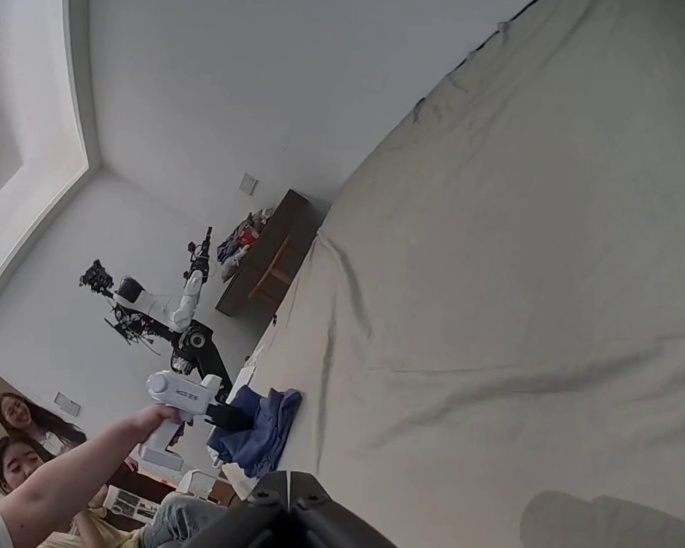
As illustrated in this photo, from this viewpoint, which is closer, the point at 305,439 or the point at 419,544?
the point at 419,544

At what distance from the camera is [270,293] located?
1.867 m

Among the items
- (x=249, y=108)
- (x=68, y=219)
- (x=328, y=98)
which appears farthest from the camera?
(x=68, y=219)

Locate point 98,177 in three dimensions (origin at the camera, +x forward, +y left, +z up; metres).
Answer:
(2.253, 2.034, 0.948)

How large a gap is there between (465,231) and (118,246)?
8.507ft

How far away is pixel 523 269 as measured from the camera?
291 mm

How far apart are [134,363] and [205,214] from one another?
50.86 inches

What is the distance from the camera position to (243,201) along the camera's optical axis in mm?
2196

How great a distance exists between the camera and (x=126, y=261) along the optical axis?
217.1cm

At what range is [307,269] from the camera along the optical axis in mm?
1238

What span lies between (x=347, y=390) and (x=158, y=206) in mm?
2627

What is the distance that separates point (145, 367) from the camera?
1.991 metres

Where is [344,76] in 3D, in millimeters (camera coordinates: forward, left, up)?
(1314, -38, 878)

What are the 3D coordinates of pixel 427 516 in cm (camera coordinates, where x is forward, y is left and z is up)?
(19.6, -7.2, -17.5)

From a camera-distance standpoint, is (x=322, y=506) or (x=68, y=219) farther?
(x=68, y=219)

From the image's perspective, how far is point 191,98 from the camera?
159.2cm

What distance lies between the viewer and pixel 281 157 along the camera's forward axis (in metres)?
1.802

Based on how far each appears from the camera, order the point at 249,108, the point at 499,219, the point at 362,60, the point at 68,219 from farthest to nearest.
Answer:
the point at 68,219
the point at 249,108
the point at 362,60
the point at 499,219

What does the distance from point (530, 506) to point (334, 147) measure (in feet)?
5.599

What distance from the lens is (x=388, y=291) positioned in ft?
1.720

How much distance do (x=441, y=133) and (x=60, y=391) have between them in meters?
2.654

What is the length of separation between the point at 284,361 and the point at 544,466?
702 mm

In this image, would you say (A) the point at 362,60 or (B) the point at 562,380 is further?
(A) the point at 362,60
